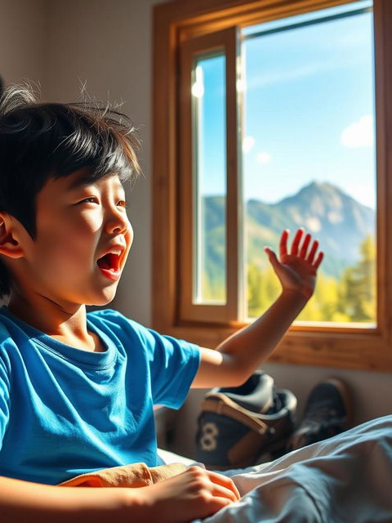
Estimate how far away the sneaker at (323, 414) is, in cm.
176.5
